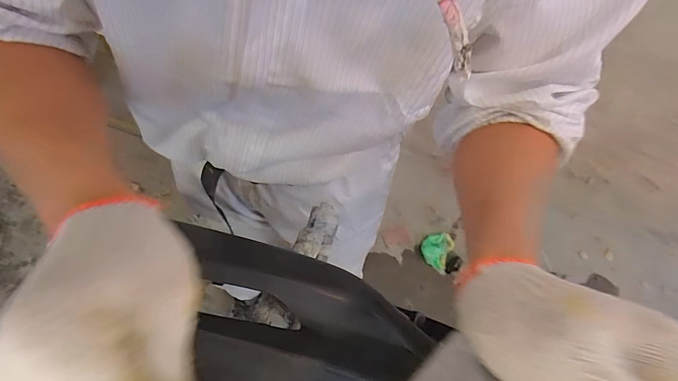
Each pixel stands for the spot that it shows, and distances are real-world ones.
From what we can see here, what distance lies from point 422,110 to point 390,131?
35mm

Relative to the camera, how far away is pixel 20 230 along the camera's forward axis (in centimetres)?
151.9

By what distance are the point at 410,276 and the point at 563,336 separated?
1354 mm

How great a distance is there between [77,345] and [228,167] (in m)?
0.311

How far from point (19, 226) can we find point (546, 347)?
1902 millimetres

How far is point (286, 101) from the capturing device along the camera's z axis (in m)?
0.348

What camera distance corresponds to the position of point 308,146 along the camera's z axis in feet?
1.343

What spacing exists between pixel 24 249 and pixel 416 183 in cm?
154.5

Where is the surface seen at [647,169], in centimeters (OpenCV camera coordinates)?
(104.8, -7.0, 133.3)

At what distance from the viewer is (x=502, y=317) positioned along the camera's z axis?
0.596 feet

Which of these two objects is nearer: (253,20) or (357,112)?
(253,20)

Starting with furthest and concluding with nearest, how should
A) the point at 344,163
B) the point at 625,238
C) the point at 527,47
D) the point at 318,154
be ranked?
1. the point at 625,238
2. the point at 344,163
3. the point at 318,154
4. the point at 527,47

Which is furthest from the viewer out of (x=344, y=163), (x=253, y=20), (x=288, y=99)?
(x=344, y=163)

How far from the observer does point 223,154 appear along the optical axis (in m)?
0.427

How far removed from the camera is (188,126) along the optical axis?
0.400 m

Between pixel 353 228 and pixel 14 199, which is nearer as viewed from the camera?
pixel 353 228

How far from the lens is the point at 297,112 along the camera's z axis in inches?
14.28

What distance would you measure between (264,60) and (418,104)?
0.429ft

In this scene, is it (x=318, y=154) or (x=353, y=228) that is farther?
(x=353, y=228)

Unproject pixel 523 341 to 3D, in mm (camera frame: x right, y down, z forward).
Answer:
(79, 65, 169)

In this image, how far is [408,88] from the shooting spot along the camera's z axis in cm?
31.9

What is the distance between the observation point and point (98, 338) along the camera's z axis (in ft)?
0.504

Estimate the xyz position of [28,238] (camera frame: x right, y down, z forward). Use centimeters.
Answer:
(-120.6, 18.5, 152.2)
